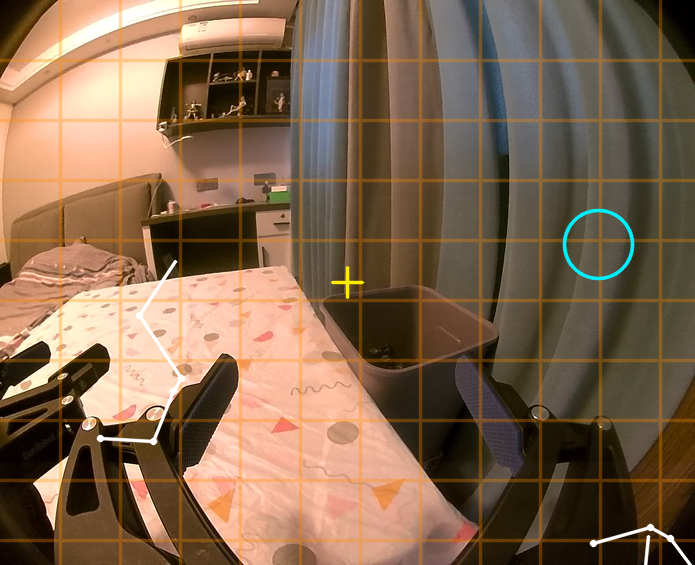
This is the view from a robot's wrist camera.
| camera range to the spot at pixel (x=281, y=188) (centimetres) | 176 |
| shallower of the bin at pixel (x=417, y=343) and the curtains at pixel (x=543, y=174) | curtains |
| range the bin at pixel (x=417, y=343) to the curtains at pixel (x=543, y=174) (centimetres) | 42 |
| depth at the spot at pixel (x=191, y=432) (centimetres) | 7 |
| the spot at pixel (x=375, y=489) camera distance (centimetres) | 18 |
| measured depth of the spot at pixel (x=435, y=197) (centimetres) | 48 |
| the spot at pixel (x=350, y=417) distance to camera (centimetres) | 27 |
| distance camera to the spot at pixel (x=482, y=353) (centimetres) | 34 |
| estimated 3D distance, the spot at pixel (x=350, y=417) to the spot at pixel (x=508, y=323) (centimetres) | 24 |
